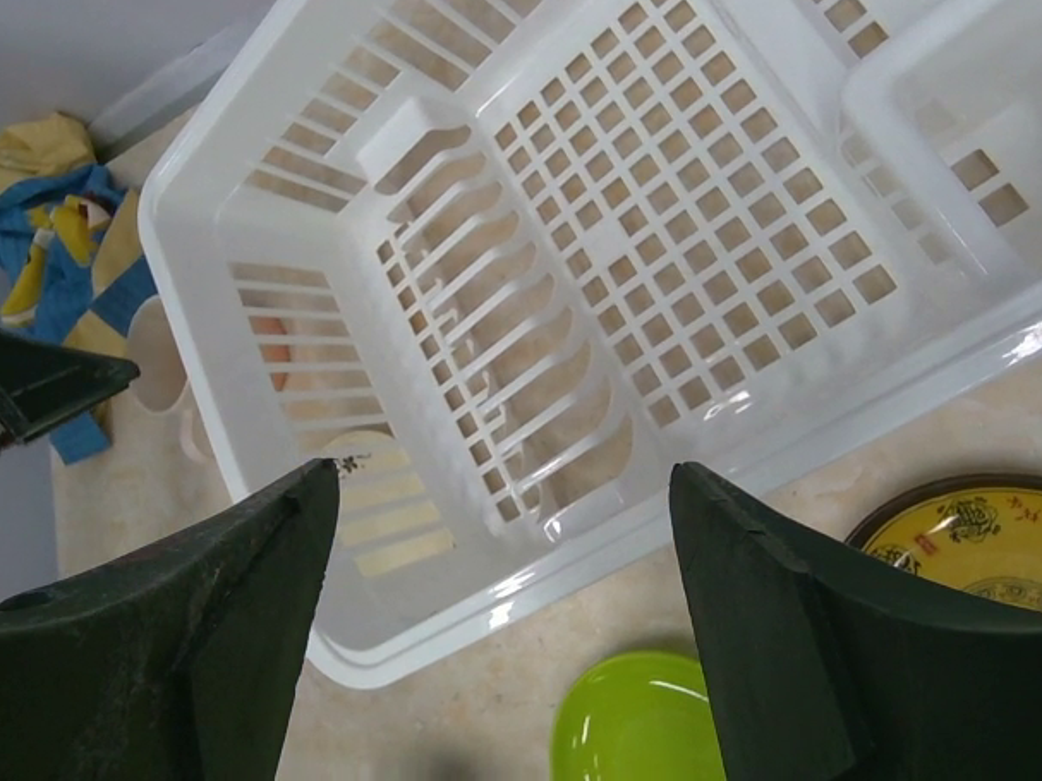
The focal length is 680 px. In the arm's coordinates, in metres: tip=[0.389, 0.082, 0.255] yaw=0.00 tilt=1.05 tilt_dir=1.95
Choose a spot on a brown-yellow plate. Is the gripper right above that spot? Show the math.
Brown-yellow plate: pixel (989, 536)
Going straight down, the gripper lands at: (753, 442)
Gap right in the picture ~ 0.101 m
Gap up in the picture ~ -0.039 m
Picture right, in the arm's axes = (cos(yaw), sin(yaw)) = (cos(0.00), sin(0.00)) = (1.000, 0.000)
Picture up, in the arm's axes = (-sin(yaw), cos(yaw)) = (0.000, 1.000)
Move = gap right * picture right + gap up * picture up = 0.101 * (1.000, 0.000) + (-0.039) * (0.000, 1.000) = (0.101, -0.039) m
New position = tip + move = (0.389, 0.082) + (0.101, -0.039) = (0.490, 0.043) m
Distance to move = sqrt(0.101**2 + (-0.039)**2) = 0.108 m
Lined up (within 0.02 m)? 0.108 >= 0.02, so no
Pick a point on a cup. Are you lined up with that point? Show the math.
Cup: pixel (162, 390)
Going straight down, the gripper lands at: (753, 442)
Gap right in the picture ~ -0.410 m
Gap up in the picture ~ 0.030 m
Picture right, in the arm's axes = (cos(yaw), sin(yaw)) = (cos(0.00), sin(0.00)) = (1.000, 0.000)
Picture up, in the arm's axes = (-sin(yaw), cos(yaw)) = (0.000, 1.000)
Move = gap right * picture right + gap up * picture up = -0.410 * (1.000, 0.000) + 0.030 * (0.000, 1.000) = (-0.410, 0.030) m
New position = tip + move = (0.389, 0.082) + (-0.410, 0.030) = (-0.021, 0.112) m
Distance to move = sqrt((-0.410)**2 + 0.030**2) = 0.411 m
Lined up (within 0.02 m)? 0.411 >= 0.02, so no
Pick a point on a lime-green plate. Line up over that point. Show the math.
Lime-green plate: pixel (634, 720)
Going straight down, the gripper lands at: (753, 442)
Gap right in the picture ~ -0.068 m
Gap up in the picture ~ -0.157 m
Picture right, in the arm's axes = (cos(yaw), sin(yaw)) = (cos(0.00), sin(0.00)) = (1.000, 0.000)
Picture up, in the arm's axes = (-sin(yaw), cos(yaw)) = (0.000, 1.000)
Move = gap right * picture right + gap up * picture up = -0.068 * (1.000, 0.000) + (-0.157) * (0.000, 1.000) = (-0.068, -0.157) m
New position = tip + move = (0.389, 0.082) + (-0.068, -0.157) = (0.321, -0.075) m
Distance to move = sqrt((-0.068)**2 + (-0.157)**2) = 0.171 m
Lined up already (within 0.02 m)? 0.171 >= 0.02, so no
